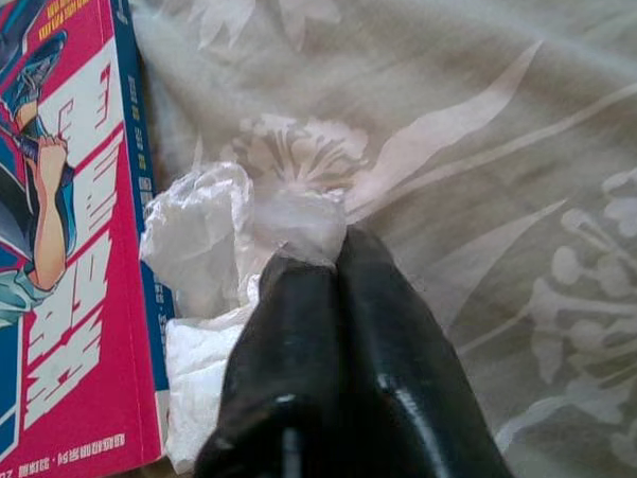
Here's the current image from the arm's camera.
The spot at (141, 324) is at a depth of 12.2 cm.
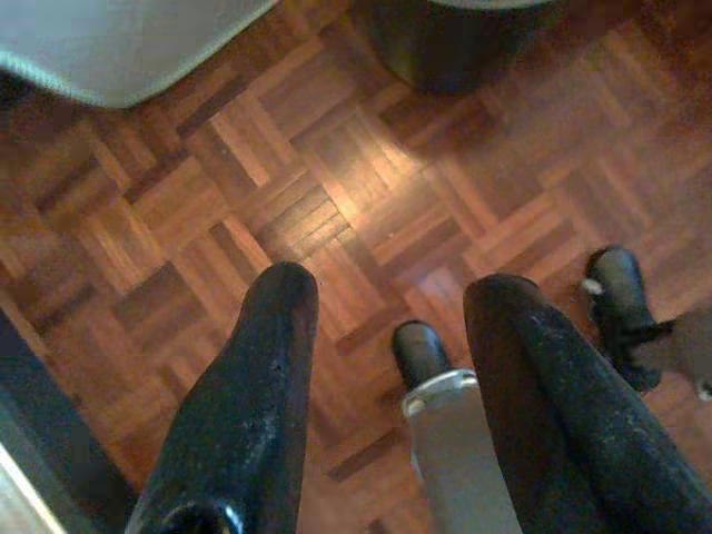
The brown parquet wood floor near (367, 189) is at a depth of 69.3 cm.
